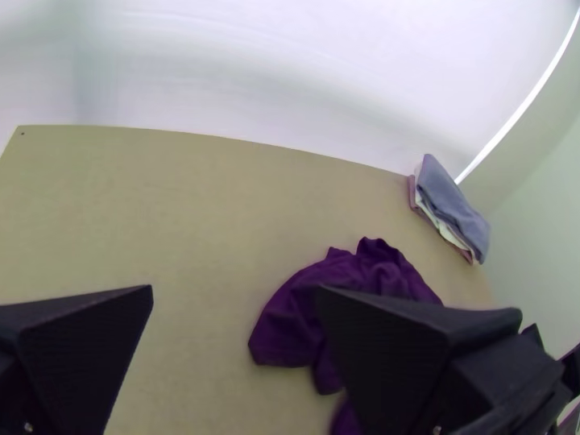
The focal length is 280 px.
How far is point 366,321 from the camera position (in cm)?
7.8

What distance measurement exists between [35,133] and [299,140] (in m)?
0.594

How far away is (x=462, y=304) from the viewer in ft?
1.902

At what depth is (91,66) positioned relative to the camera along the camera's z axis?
1.142 ft

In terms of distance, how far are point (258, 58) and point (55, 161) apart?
40.8cm

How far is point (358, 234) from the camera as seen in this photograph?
523mm

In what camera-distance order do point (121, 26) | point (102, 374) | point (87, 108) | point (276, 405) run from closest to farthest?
point (102, 374), point (276, 405), point (121, 26), point (87, 108)

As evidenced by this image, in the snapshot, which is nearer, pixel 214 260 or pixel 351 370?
pixel 351 370

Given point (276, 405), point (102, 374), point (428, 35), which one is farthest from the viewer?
point (428, 35)

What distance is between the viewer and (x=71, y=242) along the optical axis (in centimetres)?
27.0

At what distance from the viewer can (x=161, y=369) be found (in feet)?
0.815

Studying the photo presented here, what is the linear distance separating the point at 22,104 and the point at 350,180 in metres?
0.726

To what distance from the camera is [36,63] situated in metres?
0.279

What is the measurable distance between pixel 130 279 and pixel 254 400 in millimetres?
210

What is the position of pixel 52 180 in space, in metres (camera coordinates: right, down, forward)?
(-0.345, -0.058, 0.298)

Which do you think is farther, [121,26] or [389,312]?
[121,26]

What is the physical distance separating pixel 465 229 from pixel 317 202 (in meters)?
0.447

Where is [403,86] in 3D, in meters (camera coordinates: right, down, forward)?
(0.306, -0.329, 0.619)

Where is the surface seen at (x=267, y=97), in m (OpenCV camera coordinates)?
(-0.039, -0.254, 0.554)

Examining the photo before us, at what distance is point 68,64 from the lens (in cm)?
32.0

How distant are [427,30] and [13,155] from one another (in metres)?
0.875

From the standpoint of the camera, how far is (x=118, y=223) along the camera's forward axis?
12.59 inches

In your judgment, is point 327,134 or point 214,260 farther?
point 327,134
